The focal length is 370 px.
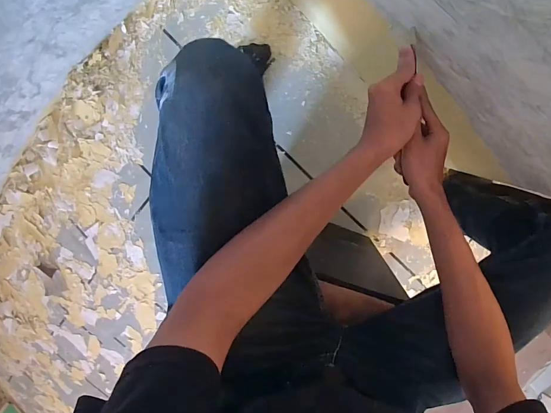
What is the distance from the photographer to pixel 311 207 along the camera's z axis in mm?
370

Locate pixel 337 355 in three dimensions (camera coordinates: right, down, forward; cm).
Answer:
(7.4, 19.5, 44.1)

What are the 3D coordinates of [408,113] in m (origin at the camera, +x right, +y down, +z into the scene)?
(0.153, -0.108, 0.393)

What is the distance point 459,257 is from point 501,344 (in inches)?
4.83

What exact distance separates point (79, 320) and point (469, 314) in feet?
3.569

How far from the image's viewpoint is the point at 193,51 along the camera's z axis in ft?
1.063

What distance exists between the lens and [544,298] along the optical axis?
380 millimetres

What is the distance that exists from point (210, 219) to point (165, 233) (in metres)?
0.059

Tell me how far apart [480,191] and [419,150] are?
31.5 centimetres

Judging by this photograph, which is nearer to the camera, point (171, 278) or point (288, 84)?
point (171, 278)

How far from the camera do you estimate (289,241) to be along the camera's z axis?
0.361 m

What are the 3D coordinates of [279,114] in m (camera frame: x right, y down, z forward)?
(0.008, -0.218, 0.851)

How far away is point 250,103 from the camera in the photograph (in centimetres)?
33.7

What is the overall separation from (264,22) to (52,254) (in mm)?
891

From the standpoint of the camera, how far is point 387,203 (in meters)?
0.899

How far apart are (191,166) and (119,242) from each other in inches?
27.81

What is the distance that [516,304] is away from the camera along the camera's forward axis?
40.3 cm

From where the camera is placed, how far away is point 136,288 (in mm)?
968

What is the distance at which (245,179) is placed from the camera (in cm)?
34.9
